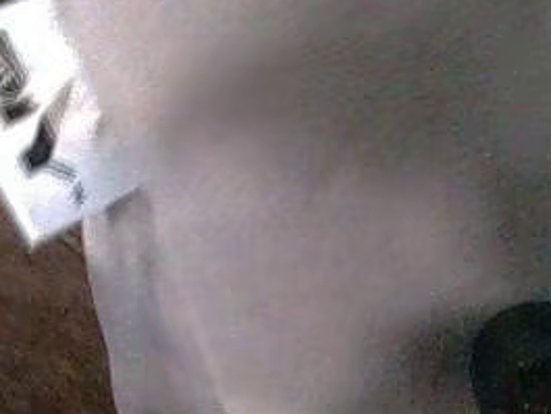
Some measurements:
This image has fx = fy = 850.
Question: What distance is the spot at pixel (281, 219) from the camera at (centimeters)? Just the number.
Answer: 10

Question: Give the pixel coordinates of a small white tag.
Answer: (28, 115)

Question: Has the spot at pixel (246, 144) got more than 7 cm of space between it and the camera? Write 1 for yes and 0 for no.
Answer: 1

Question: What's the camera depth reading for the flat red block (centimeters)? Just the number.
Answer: no flat red block in this image

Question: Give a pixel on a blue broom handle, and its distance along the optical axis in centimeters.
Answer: not found

